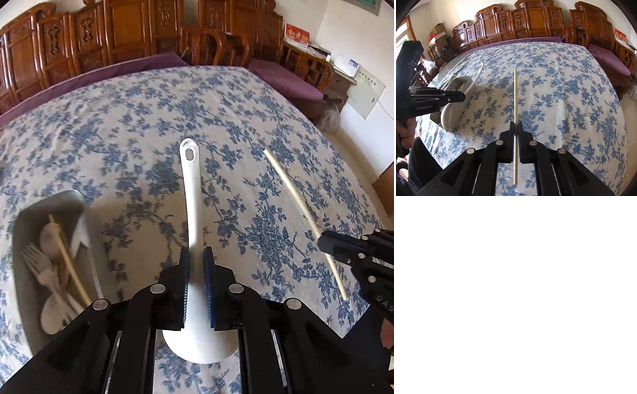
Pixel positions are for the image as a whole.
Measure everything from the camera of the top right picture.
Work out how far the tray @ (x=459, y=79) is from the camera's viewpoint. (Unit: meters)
0.335 meters
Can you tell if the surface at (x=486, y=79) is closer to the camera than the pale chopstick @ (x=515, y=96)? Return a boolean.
false
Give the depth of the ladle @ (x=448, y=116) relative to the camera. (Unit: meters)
0.144 meters
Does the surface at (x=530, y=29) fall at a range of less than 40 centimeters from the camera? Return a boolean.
false
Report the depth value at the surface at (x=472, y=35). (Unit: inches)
47.0 inches
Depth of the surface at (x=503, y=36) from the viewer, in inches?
43.5 inches
